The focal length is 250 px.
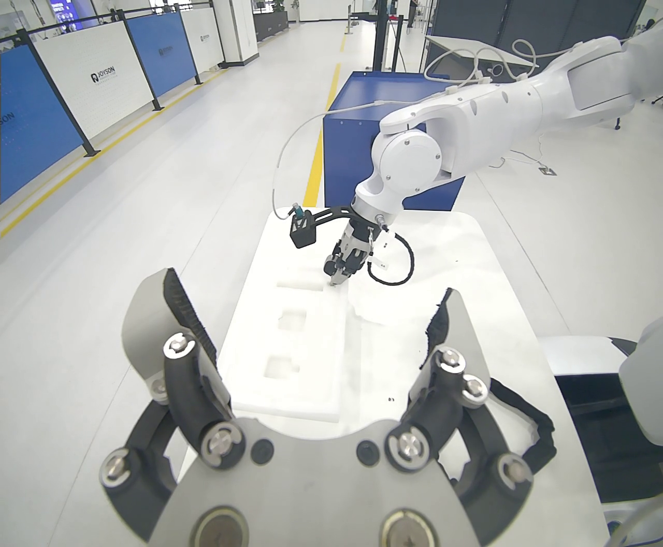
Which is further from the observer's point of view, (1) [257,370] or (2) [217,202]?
(2) [217,202]

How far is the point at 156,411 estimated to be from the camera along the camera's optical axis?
0.260 feet

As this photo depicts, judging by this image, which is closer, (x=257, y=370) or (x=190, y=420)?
(x=190, y=420)

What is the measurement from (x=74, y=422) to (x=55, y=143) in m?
2.803

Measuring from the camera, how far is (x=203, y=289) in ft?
4.361

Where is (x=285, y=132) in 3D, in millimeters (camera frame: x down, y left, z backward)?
(-1555, 343, -2622)

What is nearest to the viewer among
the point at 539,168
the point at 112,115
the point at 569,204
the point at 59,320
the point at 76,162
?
the point at 59,320

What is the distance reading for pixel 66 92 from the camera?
2182 mm

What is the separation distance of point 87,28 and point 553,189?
477.1 cm

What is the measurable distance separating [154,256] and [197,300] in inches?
20.17

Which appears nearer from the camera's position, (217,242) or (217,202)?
(217,242)

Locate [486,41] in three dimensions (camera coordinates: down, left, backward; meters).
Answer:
(-2.985, -2.137, -2.837)

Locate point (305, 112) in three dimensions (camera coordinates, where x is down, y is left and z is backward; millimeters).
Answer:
(-2037, 139, -2989)

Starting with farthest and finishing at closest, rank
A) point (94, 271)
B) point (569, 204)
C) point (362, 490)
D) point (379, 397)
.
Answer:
point (569, 204)
point (94, 271)
point (379, 397)
point (362, 490)

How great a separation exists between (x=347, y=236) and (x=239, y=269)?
110.0cm

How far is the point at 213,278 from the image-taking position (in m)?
1.374

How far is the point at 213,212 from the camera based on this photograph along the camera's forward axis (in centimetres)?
177.1

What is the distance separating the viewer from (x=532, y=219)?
1639 mm

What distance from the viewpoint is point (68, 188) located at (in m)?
2.135

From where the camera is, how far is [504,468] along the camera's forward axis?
0.204ft

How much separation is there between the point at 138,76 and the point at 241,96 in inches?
52.94

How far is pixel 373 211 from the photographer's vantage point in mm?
369
